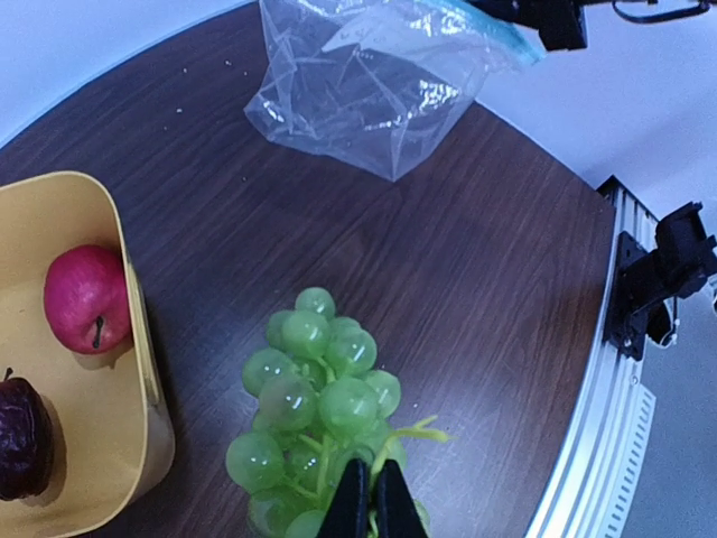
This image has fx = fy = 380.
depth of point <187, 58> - 0.411 m.
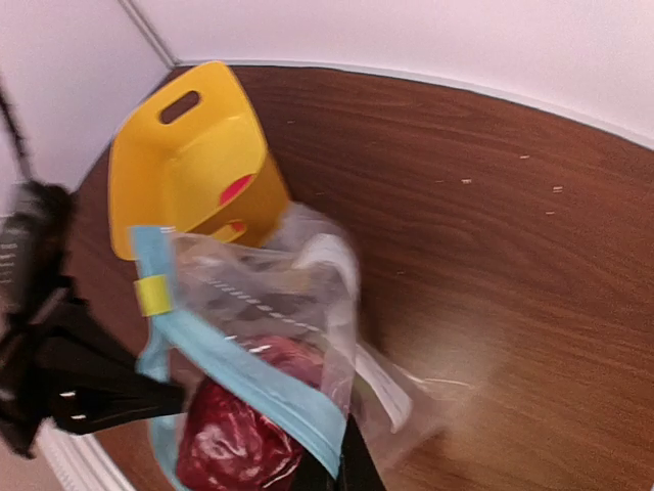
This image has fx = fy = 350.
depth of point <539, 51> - 0.350 m.
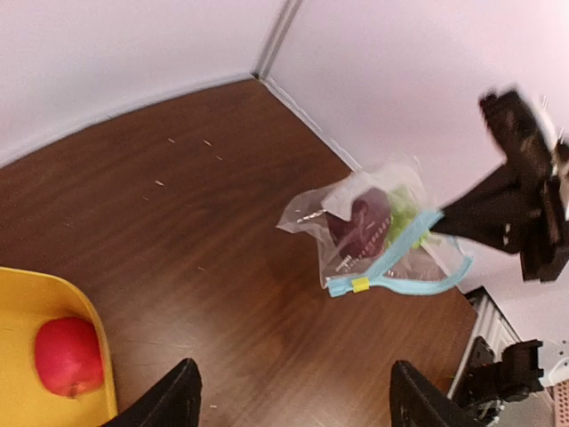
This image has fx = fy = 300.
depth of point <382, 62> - 0.482 m.
